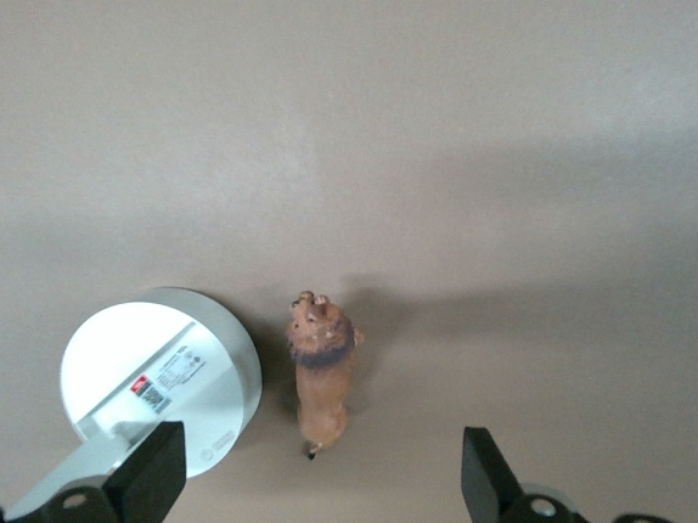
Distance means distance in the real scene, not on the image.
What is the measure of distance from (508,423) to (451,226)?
12.9 cm

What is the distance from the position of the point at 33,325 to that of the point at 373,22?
29.1 cm

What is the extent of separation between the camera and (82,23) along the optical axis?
10.98 inches

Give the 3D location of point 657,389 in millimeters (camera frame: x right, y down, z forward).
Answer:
(184, 77, 275)

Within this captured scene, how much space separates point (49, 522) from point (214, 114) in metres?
0.230

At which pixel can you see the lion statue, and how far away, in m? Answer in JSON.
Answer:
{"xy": [322, 387], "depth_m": 0.240}

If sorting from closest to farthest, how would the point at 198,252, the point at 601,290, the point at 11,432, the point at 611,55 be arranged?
the point at 611,55
the point at 601,290
the point at 198,252
the point at 11,432

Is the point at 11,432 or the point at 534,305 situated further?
the point at 11,432

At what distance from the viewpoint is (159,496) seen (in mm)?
131

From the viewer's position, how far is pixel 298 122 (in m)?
0.274

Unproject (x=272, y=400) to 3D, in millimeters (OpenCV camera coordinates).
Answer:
(-50, 91, 306)

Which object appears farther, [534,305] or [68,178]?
[68,178]

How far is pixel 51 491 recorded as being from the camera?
0.652ft

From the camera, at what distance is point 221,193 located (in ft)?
0.938

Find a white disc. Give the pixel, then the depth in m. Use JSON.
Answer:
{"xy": [161, 380], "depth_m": 0.258}

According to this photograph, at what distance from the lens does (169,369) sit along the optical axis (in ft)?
0.849

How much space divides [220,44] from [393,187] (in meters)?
0.128

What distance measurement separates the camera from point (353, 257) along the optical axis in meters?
0.283

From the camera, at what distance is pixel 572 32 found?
24.9cm
